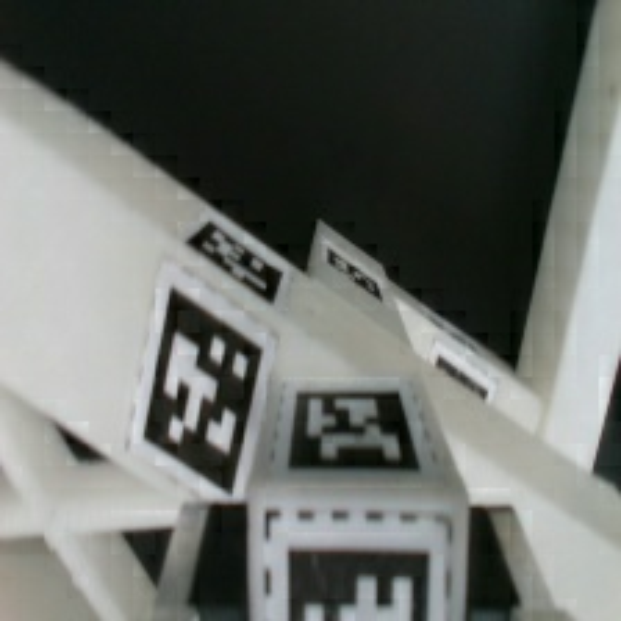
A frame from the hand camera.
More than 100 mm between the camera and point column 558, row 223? Yes
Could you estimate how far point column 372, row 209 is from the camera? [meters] Estimated at 0.183 m.
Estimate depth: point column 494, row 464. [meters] 0.093 m or so.
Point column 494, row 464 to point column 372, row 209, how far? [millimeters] Roughly 100 mm.
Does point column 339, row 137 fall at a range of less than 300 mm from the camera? Yes
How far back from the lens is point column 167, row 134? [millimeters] Its depth is about 182 mm.
